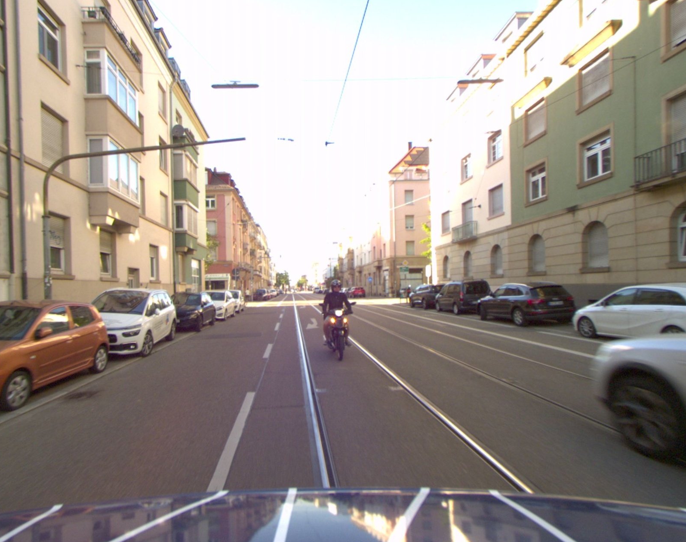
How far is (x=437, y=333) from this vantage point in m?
14.5

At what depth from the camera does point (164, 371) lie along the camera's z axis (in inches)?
314

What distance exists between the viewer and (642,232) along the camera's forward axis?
50.6 feet

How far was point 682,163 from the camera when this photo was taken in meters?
15.1

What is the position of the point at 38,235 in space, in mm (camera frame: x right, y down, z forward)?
(-9041, -1049, 10558)

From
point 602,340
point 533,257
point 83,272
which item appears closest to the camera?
point 602,340

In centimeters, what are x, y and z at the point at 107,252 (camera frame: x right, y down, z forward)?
(-988, -78, 1522)

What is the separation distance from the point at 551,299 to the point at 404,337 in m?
5.71

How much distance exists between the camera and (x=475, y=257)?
92.5ft

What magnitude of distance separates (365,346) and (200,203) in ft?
81.4

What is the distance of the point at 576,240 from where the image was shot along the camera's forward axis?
61.3ft

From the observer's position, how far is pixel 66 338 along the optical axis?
6.16 m

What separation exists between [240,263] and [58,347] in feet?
159

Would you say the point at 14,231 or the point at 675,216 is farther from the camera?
the point at 675,216

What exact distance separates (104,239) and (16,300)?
598 cm

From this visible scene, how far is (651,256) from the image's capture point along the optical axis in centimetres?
1509

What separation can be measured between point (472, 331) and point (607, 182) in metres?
8.04

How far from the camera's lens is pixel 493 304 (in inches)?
687

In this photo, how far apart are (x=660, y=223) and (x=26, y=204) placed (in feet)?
66.0

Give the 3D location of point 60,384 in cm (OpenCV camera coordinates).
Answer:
(-475, 190, 589)

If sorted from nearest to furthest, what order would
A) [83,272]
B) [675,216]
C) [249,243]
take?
[83,272], [675,216], [249,243]

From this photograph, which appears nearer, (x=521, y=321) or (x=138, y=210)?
(x=521, y=321)

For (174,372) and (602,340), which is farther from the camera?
(602,340)
